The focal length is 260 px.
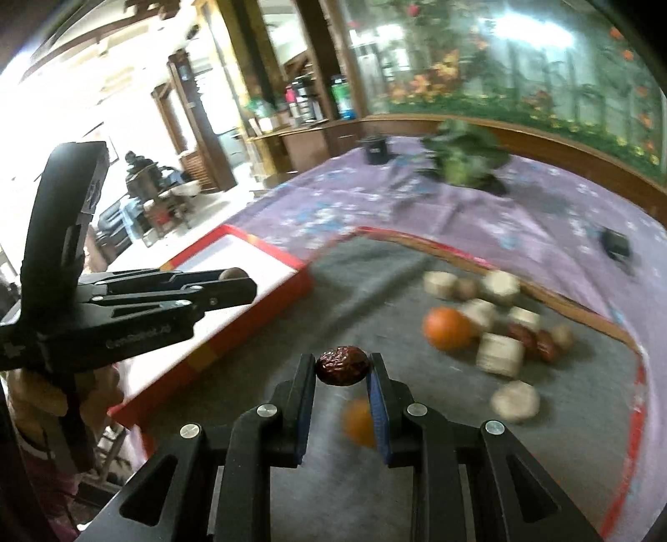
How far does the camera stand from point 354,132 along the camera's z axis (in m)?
1.336

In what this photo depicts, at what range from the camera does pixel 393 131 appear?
120.2cm

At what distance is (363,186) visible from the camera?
445 mm

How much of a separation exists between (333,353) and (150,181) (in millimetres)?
3167

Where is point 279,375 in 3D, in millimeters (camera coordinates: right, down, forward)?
(-48, 66, 204)

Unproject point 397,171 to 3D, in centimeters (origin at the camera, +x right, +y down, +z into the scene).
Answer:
(12.2, -25.1, 46.3)

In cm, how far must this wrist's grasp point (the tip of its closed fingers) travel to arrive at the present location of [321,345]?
9.0

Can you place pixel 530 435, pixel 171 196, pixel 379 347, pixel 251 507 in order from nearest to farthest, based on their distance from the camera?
pixel 251 507
pixel 530 435
pixel 379 347
pixel 171 196

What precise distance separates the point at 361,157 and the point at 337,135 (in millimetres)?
1014

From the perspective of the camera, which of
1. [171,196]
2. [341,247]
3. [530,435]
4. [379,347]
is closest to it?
[530,435]

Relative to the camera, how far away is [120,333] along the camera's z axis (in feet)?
0.247

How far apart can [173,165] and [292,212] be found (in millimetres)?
4786

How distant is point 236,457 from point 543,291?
26.5cm

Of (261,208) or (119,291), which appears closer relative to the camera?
(119,291)

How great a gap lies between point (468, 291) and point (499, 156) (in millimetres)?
268

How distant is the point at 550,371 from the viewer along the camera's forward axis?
5.67 inches

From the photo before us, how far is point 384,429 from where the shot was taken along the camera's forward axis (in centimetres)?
7.1

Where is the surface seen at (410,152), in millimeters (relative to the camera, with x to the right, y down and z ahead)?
(180, -349, 535)

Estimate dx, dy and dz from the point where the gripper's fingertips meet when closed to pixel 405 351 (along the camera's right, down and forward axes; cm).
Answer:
(5.4, 0.8, 6.7)

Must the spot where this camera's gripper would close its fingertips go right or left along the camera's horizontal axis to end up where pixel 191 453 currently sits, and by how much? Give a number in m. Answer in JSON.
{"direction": "left", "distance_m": 0.042}

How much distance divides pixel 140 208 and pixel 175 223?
1.911 feet

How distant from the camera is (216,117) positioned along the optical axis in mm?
3125

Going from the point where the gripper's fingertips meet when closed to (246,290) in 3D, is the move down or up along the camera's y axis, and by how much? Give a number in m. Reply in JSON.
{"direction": "up", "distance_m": 0.040}

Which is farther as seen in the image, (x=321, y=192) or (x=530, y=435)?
(x=321, y=192)

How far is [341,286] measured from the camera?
0.264m

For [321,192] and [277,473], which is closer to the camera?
[277,473]

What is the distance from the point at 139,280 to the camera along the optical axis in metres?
0.142
